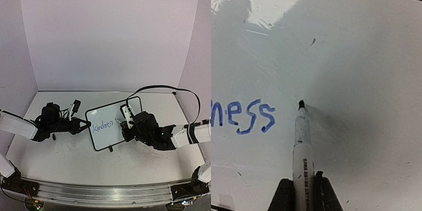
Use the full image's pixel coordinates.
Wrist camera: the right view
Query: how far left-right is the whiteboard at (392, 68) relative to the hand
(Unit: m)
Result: 0.049 to the right
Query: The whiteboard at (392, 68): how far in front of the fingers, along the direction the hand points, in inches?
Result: 1.9
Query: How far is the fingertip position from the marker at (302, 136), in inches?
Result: 1.0
